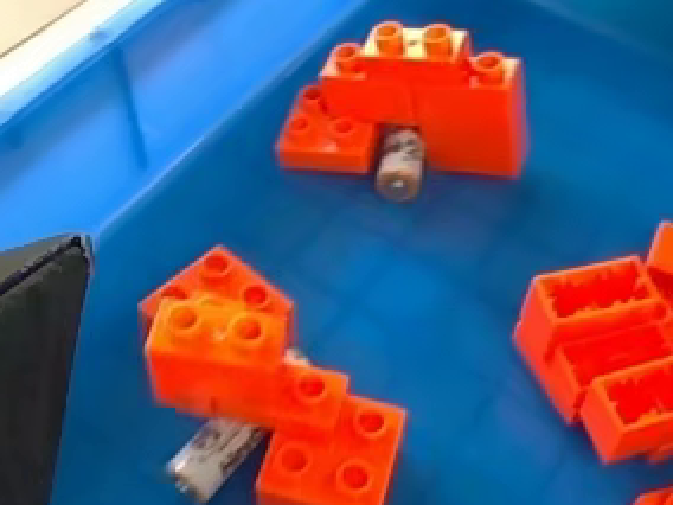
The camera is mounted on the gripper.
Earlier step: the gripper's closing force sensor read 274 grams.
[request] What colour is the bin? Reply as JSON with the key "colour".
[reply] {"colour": "blue"}
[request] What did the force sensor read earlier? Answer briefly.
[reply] 274 grams
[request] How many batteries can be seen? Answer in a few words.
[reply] Two batteries
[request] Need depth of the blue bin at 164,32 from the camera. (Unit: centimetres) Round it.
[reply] 26
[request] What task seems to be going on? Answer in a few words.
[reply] Picking items from a bin
